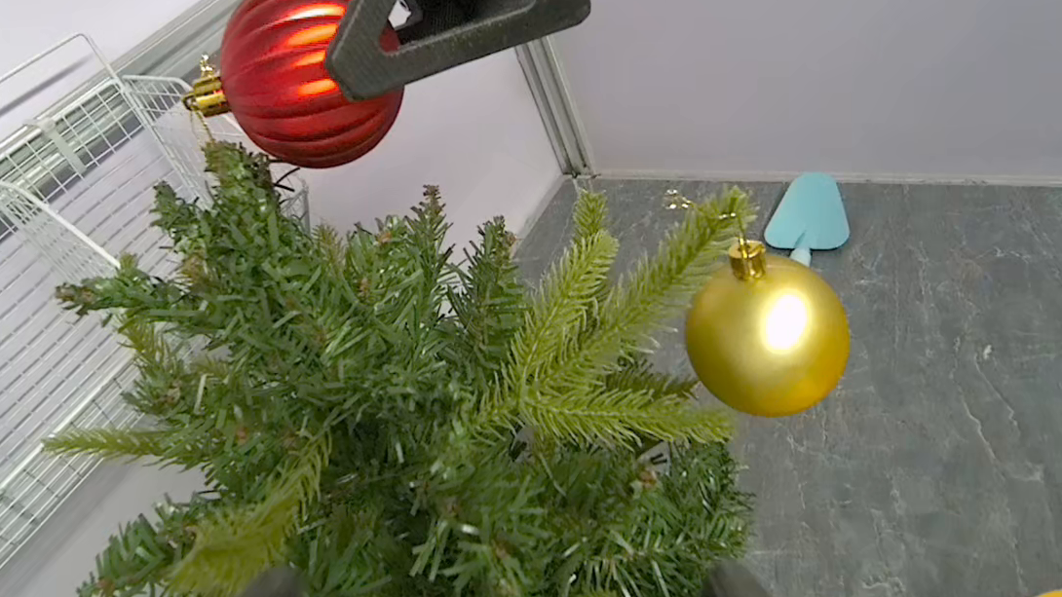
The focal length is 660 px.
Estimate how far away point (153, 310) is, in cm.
20.1
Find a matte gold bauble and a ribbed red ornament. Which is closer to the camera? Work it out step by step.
Matte gold bauble: pixel (766, 323), depth ≈ 23.6 cm
Ribbed red ornament: pixel (292, 108), depth ≈ 18.8 cm
Depths: 18.8 < 23.6
Closer to the camera: ribbed red ornament
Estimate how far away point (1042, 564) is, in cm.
37.9
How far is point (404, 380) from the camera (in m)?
0.243
